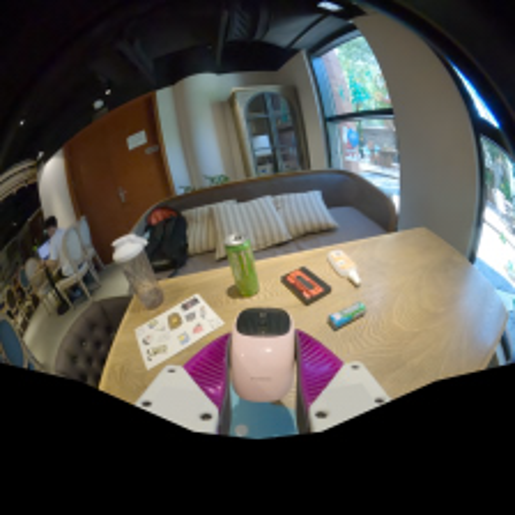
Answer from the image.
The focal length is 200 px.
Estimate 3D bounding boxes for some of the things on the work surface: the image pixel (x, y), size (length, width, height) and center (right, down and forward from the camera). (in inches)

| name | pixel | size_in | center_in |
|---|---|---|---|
| teal battery | [346, 316] | [3.4, 1.1, 0.9] | [7.4, 4.8, 14.7] |
| black orange cassette tape | [304, 283] | [4.5, 3.0, 0.7] | [4.7, 2.8, 19.2] |

